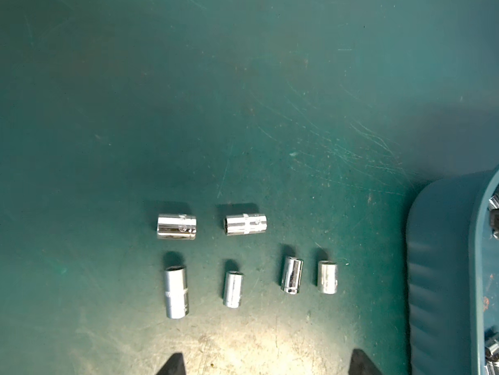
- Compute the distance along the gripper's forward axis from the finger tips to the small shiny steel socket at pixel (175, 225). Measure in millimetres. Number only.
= 67
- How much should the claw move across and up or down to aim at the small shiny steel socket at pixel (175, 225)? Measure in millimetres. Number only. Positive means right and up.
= (-53, 0)
